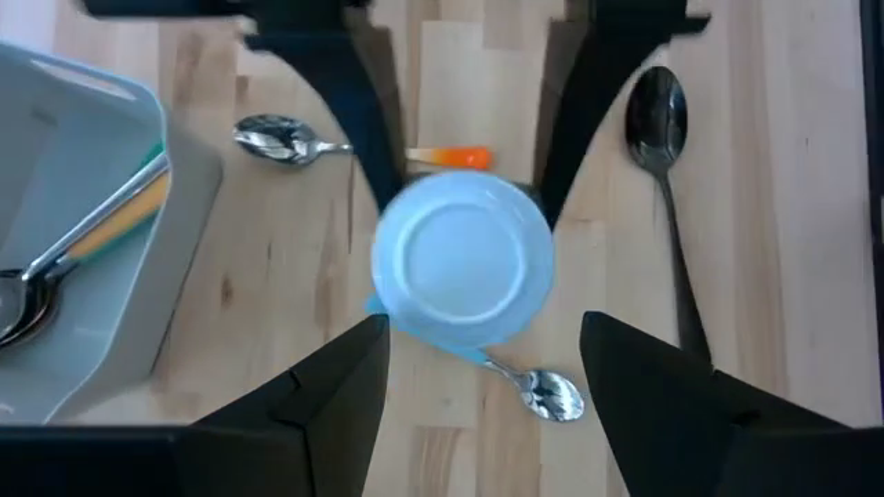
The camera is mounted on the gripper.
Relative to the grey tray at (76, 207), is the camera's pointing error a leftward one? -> No
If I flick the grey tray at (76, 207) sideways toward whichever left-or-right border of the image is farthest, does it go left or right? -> Right
